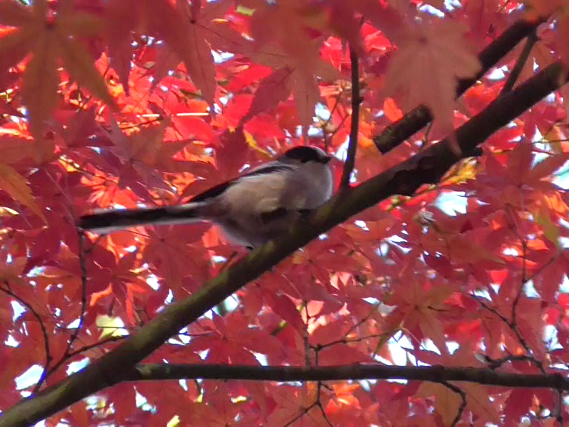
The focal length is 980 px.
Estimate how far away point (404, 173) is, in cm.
45.2
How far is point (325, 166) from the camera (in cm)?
61.6
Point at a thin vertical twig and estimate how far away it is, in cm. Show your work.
Pixel: (354, 121)
Edges: (347, 187), (353, 48)
Span in pixels = √((353 − 347)² + (187 − 48)²) = 139 px
Physical span ≈ 6.2 cm
Distance from the camera = focal length × physical span ÷ span in pixels = 980 × 6.2 ÷ 139 = 43.7 cm
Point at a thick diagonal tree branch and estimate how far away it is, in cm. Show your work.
Pixel: (463, 85)
Edges: (379, 149), (541, 21)
Span in pixels = √((541 − 379)² + (149 − 21)²) = 206 px
Physical span ≈ 10.1 cm
Distance from the camera = focal length × physical span ÷ span in pixels = 980 × 10.1 ÷ 206 = 48.0 cm
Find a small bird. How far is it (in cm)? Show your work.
Pixel: (241, 200)
Edges: (80, 228), (333, 181)
Span in pixels = √((333 − 80)² + (228 − 181)²) = 257 px
Physical span ≈ 15.0 cm
Distance from the camera = focal length × physical span ÷ span in pixels = 980 × 15.0 ÷ 257 = 57.2 cm
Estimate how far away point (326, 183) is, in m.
0.609
